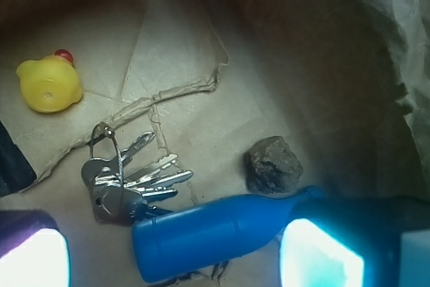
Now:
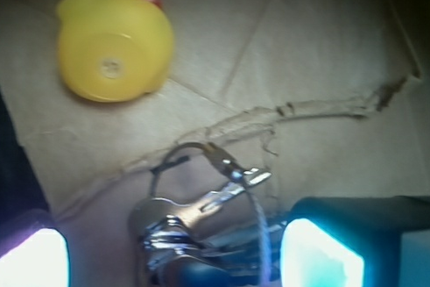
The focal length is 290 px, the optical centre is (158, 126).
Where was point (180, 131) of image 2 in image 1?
[99, 120]
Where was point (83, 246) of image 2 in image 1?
[59, 193]
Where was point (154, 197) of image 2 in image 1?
[92, 158]
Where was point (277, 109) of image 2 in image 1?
[152, 97]
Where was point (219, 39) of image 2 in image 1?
[113, 64]
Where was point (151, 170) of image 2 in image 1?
[88, 144]
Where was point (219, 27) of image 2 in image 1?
[111, 56]
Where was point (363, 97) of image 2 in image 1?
[206, 79]
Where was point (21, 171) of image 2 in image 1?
[17, 158]
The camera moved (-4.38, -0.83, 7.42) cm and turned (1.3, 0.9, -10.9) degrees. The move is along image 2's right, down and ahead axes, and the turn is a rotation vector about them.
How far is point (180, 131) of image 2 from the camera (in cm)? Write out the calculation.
Match in image 1: (99, 120)
Lens distortion: small
With the camera's turn undone = (99, 120) rotated by (-1.3, -0.9, 10.9) degrees = (96, 115)
Disparity in x = 96 - 180 = -84 px
Pixels from centre = 96 - 158 = -62 px
Depth = (focal length × move right - pixels from centre × move ahead) / disparity = (290 × (-4.38) - (-62) × 7.42) / (-84) = (-1270.2 - (-460.04)) / (-84) = -810.16 / (-84) = 9.6 cm
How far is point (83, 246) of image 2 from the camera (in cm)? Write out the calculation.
Match in image 1: (59, 193)
Lens distortion: small
With the camera's turn undone = (59, 193) rotated by (-1.3, -0.9, 10.9) degrees = (42, 180)
Disparity in y = 180 - 246 = -66 px
Pixels from centre = 180 - 126 = 54 px
Depth = (focal length × move down - pixels from centre × move ahead) / disparity = (290 × (-0.83) - 54 × 7.42) / (-66) = (-240.7 - 400.68) / (-66) = -641.38 / (-66) = 9.7 cm
